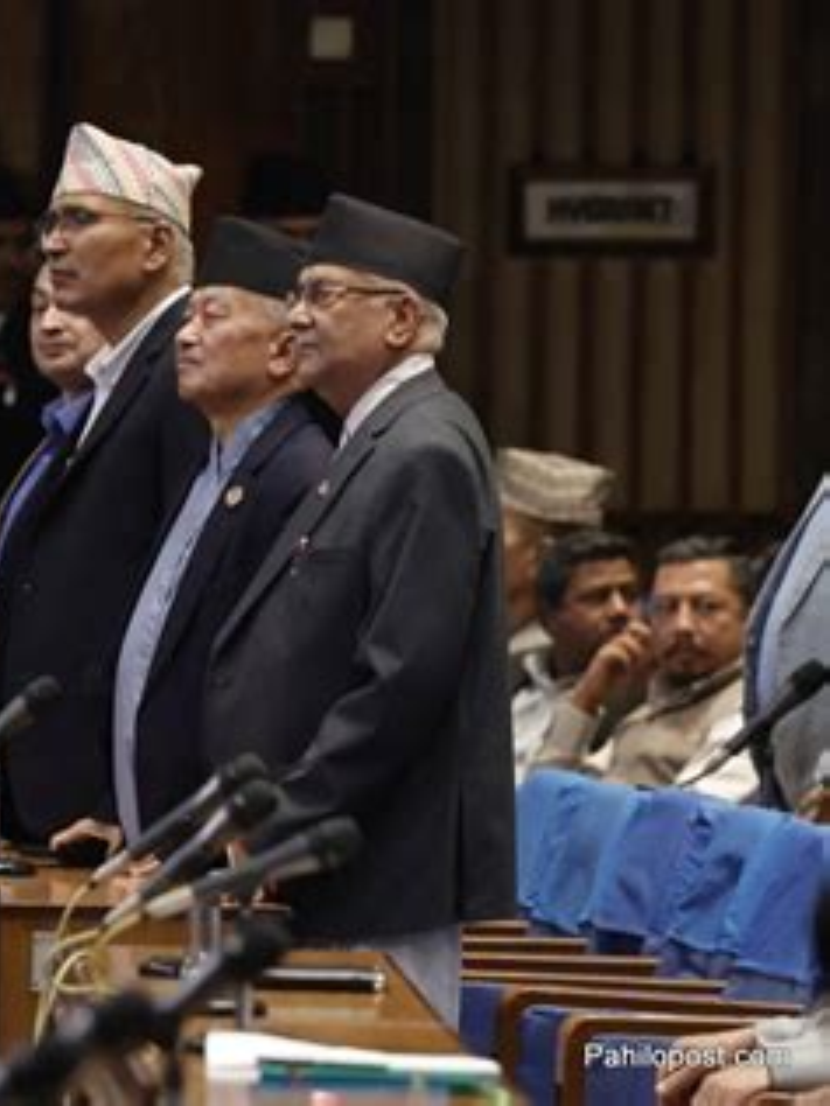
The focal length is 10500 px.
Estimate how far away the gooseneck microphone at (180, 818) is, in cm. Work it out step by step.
Opposite edges: (98, 881), (257, 758)
Real span parallel to the image plane ≈ 21.0 cm
Span in the image = √((257 − 98)² + (881 − 758)²) = 201 px
Depth = focal length × real span ÷ span in the image = 10500 × 21.0 ÷ 201 = 1097.0 cm
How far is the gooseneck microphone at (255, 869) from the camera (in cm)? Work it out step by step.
Opposite edges: (150, 918), (354, 822)
Real span parallel to the image plane ≈ 22.3 cm
Span in the image = √((354 − 150)² + (918 − 822)²) = 225 px
Depth = focal length × real span ÷ span in the image = 10500 × 22.3 ÷ 225 = 1040.7 cm
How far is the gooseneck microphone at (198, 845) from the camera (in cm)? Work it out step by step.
Opposite edges: (104, 922), (274, 787)
Real span parallel to the image plane ≈ 22.0 cm
Span in the image = √((274 − 104)² + (922 − 787)²) = 217 px
Depth = focal length × real span ÷ span in the image = 10500 × 22.0 ÷ 217 = 1064.5 cm
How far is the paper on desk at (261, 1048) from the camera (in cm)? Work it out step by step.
Opposite edges: (204, 1062), (498, 1065)
Real span parallel to the image plane ≈ 28.3 cm
Span in the image = √((498 − 204)² + (1065 − 1062)²) = 294 px
Depth = focal length × real span ÷ span in the image = 10500 × 28.3 ÷ 294 = 1010.7 cm
